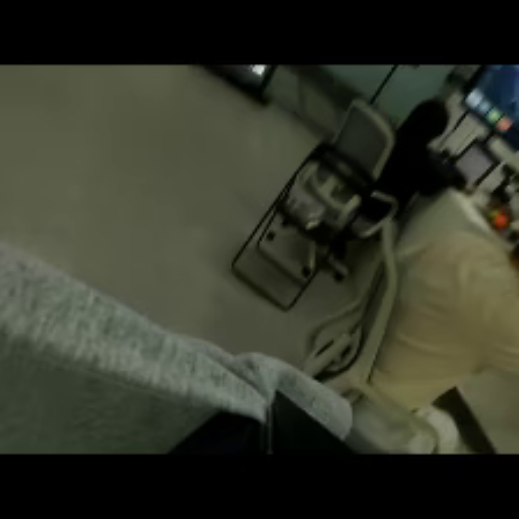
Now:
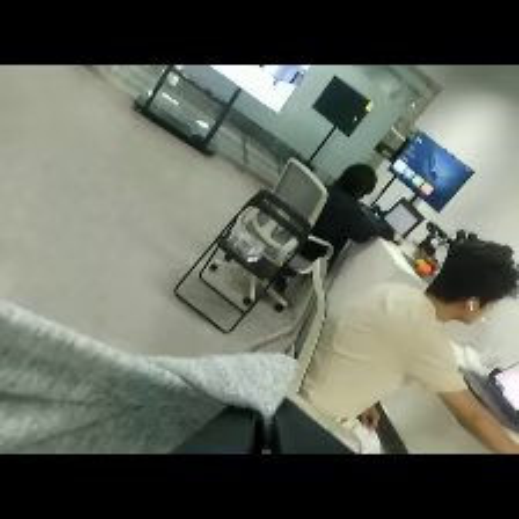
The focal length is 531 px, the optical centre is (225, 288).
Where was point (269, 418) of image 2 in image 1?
on the gripper
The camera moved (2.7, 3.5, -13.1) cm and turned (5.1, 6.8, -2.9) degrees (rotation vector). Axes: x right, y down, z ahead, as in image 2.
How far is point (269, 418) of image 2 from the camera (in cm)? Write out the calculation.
In image 1: it moves with the camera, so can't triangulate
Depth by eye ≈ 14.2 cm
